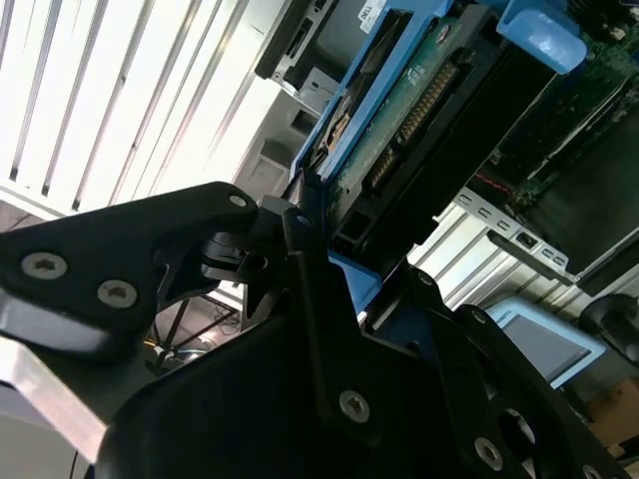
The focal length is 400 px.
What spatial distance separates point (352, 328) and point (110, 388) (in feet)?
0.148

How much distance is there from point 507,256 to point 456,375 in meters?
0.531

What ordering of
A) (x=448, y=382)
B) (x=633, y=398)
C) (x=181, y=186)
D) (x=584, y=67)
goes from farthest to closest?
1. (x=633, y=398)
2. (x=181, y=186)
3. (x=584, y=67)
4. (x=448, y=382)

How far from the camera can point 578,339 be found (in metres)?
0.598

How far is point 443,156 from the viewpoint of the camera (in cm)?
11.3

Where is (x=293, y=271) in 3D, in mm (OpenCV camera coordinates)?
(-6, 8, 93)

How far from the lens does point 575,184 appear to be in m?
0.446

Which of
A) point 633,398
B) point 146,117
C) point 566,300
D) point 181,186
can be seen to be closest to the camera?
point 146,117

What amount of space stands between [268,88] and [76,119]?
0.231m

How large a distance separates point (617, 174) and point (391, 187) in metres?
0.402

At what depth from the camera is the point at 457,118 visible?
108mm

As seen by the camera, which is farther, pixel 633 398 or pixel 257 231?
pixel 633 398

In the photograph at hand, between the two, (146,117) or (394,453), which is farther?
(146,117)

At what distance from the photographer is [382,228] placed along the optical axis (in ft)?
0.410

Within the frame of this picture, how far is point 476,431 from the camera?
7.2 cm

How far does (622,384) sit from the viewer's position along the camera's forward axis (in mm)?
1948

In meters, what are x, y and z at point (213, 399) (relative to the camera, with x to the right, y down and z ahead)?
(-0.016, 0.025, 0.062)

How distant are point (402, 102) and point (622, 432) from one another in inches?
93.42

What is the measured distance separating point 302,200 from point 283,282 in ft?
0.165

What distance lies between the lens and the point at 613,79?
360 mm

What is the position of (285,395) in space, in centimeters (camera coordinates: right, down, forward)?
(-0.6, 2.7, 6.9)

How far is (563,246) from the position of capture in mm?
410

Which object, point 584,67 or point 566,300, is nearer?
point 584,67
